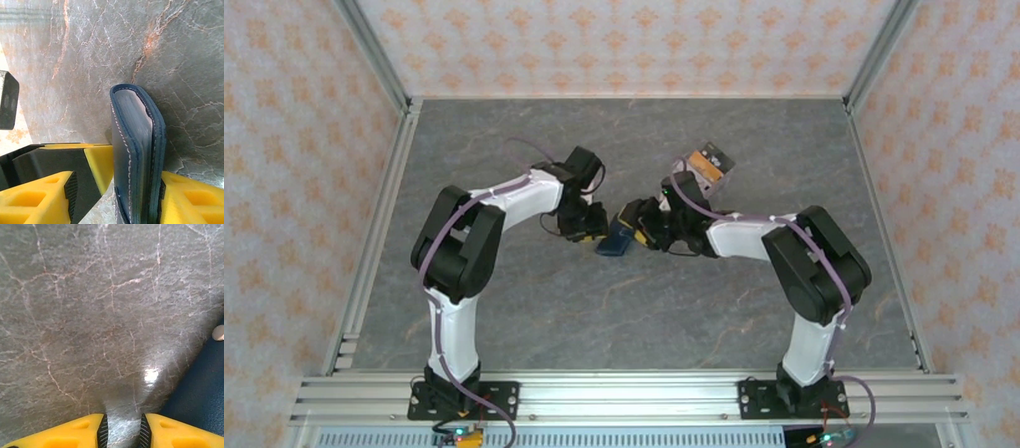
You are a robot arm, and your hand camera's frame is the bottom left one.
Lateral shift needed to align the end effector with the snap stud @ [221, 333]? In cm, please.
Around 3.8 cm to the right.

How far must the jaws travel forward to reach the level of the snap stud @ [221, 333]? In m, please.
0.011 m.

